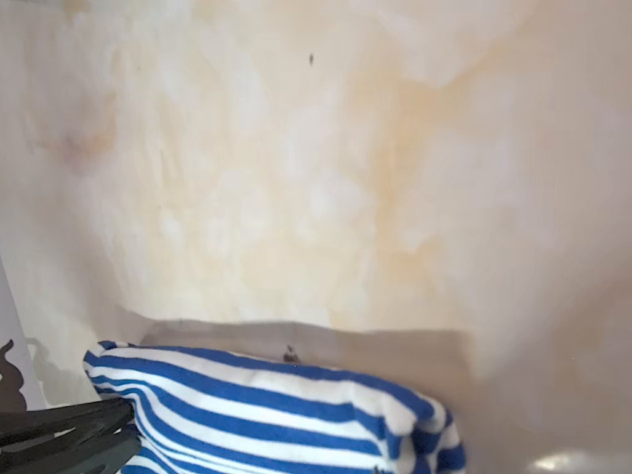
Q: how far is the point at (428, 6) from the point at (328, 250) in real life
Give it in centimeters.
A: roughly 5.5 centimeters
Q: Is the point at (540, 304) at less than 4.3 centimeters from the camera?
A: no
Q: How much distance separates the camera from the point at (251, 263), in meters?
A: Estimated at 0.134 meters.
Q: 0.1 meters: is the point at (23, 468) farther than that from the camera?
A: yes
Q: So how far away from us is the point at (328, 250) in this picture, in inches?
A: About 4.1 inches.
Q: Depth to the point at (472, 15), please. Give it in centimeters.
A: Its depth is about 6.6 centimeters.
